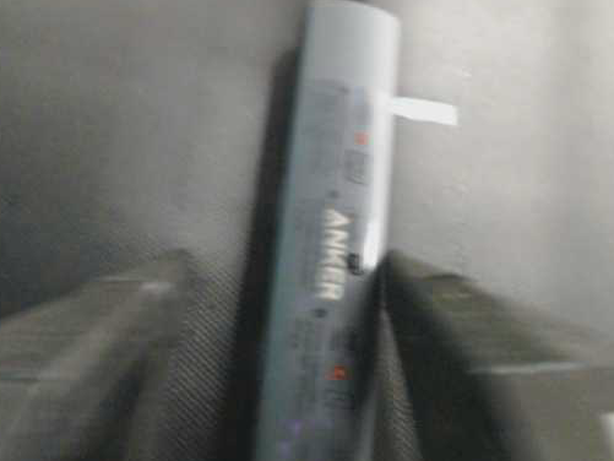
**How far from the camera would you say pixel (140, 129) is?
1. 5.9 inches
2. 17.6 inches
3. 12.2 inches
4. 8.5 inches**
1.

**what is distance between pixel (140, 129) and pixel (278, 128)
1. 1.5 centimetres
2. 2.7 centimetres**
2.

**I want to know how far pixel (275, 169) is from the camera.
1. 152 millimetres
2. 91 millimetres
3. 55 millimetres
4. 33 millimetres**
1.

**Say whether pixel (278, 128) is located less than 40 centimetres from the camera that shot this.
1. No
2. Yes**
2.

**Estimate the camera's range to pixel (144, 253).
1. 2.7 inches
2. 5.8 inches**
2.

